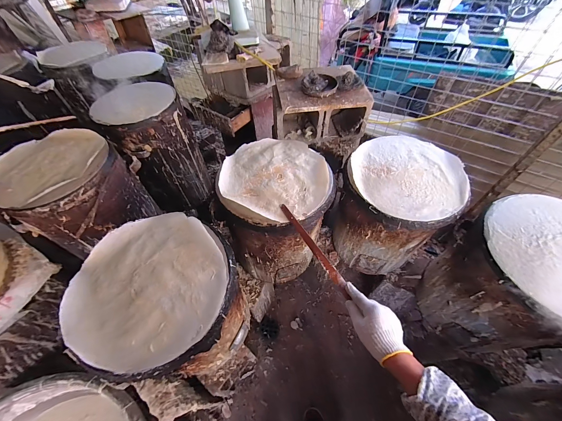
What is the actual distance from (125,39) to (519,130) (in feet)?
9.15

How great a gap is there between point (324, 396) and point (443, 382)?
3.178 ft

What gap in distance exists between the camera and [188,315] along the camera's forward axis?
530 millimetres

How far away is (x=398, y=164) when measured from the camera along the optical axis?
0.80 m

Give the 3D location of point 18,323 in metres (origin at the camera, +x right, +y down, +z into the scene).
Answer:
(-0.986, 0.425, 0.897)

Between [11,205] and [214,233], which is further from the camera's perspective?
[11,205]

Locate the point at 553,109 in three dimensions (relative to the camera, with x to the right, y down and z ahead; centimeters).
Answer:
(114.5, -42.7, 101.0)

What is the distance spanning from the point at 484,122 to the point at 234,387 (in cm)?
178.3

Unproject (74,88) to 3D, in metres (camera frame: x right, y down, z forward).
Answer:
(-1.236, -0.728, 1.431)

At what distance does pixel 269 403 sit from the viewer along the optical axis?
3.674 ft

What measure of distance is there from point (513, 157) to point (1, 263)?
212.7 centimetres

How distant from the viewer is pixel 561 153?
1013mm

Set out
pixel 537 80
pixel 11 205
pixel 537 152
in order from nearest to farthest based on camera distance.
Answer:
pixel 11 205 → pixel 537 80 → pixel 537 152

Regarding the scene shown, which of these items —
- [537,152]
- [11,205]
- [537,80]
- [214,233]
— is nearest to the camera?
[214,233]

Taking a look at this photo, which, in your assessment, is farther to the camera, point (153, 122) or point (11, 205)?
point (153, 122)

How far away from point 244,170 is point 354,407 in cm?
116.9

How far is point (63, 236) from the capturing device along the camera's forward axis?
86.4 cm

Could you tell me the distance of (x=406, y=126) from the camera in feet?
4.38

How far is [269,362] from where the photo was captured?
1.20m

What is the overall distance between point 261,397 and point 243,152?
1.12 metres

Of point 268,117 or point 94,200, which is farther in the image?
point 268,117

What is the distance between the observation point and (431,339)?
1193 mm

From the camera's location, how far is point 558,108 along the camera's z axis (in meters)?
0.98
